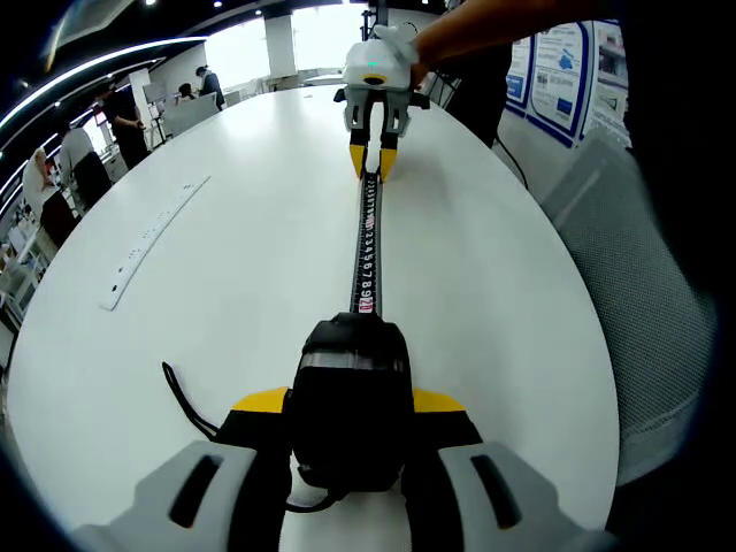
Q1. Which sits closer to the camera, the spot at (247, 331) or the spot at (428, 258), in this frame?
A1. the spot at (247, 331)

Q2. Which sits closer to the camera, the spot at (428, 215) or the spot at (311, 144), in this frame?
A2. the spot at (428, 215)

Q3. Which sits closer to the camera, the spot at (526, 239) or the spot at (349, 171), in this frame?
A3. the spot at (526, 239)

Q4. What is the distance between the camera and the spot at (560, 227), in cm?
A4. approximately 27.8 cm

Q5. Can you estimate how far the spot at (247, 331) is from the spot at (428, 258), in cm?
A5. approximately 16.9 cm

Q6. I want to know how far the spot at (560, 227) is from the spot at (526, 239). Use cm.
A6. approximately 12.7 cm

Q7. How far is the spot at (428, 215) away from the spot at (349, 171), in cm?
A7. approximately 14.2 cm

